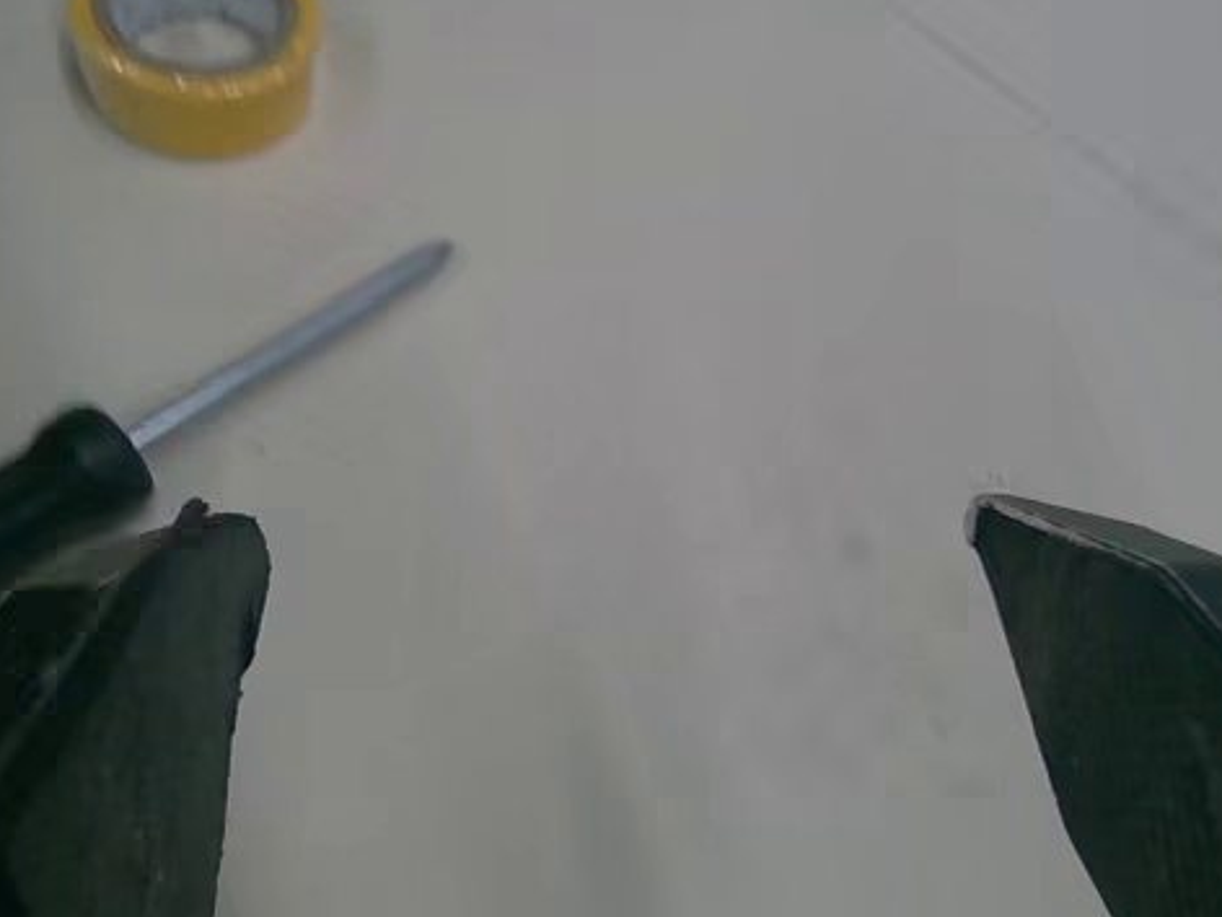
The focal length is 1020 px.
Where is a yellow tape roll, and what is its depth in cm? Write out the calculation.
Location: (195, 16)
Opposite edges: (73, 37), (319, 37)
Apparent size = 319 - 73 = 246 px
True size ~ 4.4 cm
Depth = focal length * true size / apparent size = 1020 * 4.4 / 246 = 18.2 cm
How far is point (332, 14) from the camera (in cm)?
21.2
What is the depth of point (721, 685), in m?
0.175
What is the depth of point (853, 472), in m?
0.198
